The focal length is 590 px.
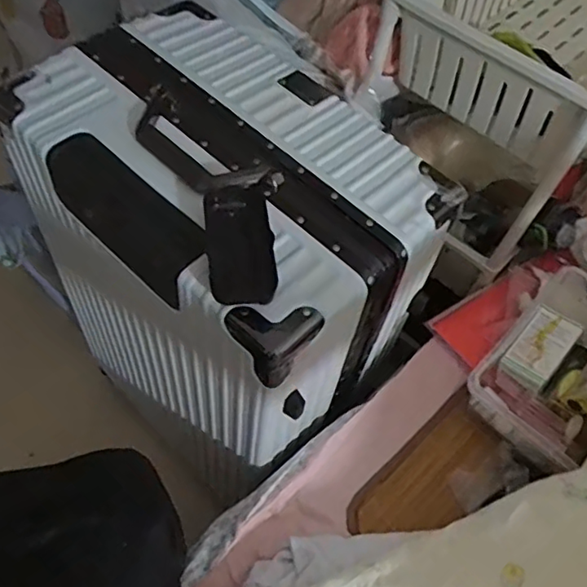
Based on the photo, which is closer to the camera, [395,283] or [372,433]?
[395,283]

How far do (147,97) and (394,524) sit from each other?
0.505 m

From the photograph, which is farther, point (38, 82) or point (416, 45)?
point (416, 45)

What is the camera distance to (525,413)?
0.639 m

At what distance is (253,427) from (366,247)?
0.721 ft

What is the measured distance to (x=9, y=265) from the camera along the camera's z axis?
1.064 metres

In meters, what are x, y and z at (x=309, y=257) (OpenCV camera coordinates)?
(0.013, -0.030, 0.496)

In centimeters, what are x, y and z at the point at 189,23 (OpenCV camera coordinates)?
(-11.8, -30.8, 67.3)

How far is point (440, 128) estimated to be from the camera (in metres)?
0.819

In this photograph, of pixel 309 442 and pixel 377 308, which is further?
pixel 309 442

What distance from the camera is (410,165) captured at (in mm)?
578

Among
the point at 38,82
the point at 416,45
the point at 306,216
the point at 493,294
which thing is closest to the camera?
the point at 306,216

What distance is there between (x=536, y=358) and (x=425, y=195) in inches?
8.72

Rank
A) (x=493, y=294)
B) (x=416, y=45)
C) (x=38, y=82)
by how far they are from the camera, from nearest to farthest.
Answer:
1. (x=38, y=82)
2. (x=416, y=45)
3. (x=493, y=294)

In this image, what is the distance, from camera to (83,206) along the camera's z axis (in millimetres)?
550

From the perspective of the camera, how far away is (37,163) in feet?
1.945

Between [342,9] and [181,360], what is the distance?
45.8 cm

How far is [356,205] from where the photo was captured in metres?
0.533

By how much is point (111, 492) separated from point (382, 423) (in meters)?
0.310

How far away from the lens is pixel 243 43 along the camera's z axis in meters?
0.656

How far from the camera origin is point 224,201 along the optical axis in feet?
1.643

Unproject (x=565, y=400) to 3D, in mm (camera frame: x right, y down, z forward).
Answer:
(295, 116, 642)

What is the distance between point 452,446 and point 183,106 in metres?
0.465
